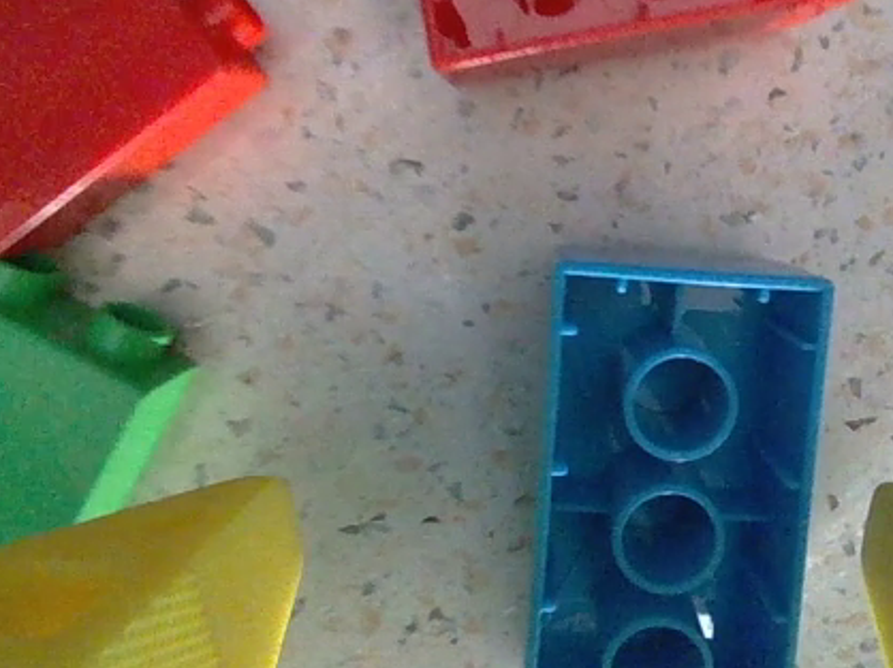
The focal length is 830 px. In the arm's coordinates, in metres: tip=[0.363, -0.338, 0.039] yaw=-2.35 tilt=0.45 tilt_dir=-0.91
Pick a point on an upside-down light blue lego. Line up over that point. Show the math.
Upside-down light blue lego: pixel (680, 528)
Where the gripper would land: (576, 501)
Gap right in the picture ≈ 0.012 m
Gap up in the picture ≈ -0.004 m
Picture right, in the arm's axes = (cos(yaw), sin(yaw)) = (cos(-2.35), sin(-2.35)) = (-0.703, -0.711)
Picture up, in the arm's axes = (-sin(yaw), cos(yaw)) = (0.711, -0.703)
Move = gap right · picture right + gap up · picture up = 0.012 · (-0.703, -0.711) + (-0.004) · (0.711, -0.703) = (-0.011, -0.006) m
New position = tip + move = (0.363, -0.338) + (-0.011, -0.006) = (0.352, -0.344) m
Length of the move = √((-0.011)² + (-0.006)²) = 0.013 m
Already lined up (within 0.02 m)? 0.013 < 0.02, so yes
